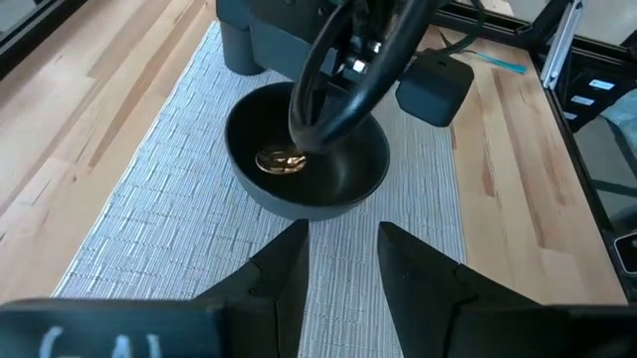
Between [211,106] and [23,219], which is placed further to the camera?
[211,106]

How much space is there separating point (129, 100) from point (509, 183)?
1.597 feet

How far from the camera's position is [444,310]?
62 mm

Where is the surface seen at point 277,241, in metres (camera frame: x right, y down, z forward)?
(-0.012, 0.016, 0.087)

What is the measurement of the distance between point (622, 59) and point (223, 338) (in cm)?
91.0

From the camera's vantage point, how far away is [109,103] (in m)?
0.368

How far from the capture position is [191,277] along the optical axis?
0.286 metres

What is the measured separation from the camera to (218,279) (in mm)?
289

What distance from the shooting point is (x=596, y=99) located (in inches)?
27.43

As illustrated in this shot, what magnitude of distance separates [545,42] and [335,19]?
649 mm

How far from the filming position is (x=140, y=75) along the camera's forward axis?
40.1cm

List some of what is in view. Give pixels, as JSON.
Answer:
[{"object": "bowl", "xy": [310, 158]}]

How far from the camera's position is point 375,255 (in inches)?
13.17

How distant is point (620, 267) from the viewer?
0.378m

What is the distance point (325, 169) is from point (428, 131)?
7.07 inches

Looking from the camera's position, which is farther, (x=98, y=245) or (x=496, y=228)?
(x=496, y=228)

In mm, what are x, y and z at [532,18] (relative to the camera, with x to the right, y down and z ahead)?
(430, -333, 647)

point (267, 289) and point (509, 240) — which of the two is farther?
point (509, 240)
